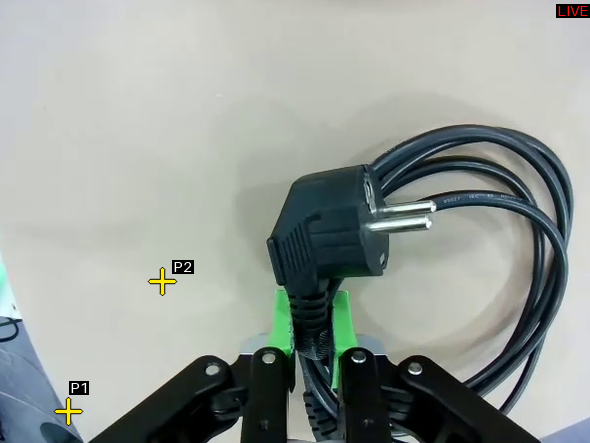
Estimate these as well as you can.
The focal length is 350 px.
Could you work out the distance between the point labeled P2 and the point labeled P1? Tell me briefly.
Around 15.6cm, point to point.
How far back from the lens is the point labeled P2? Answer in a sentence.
The camera is 16.4cm from the point labeled P2.
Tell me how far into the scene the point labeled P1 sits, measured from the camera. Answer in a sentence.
It's about 19.7cm away.
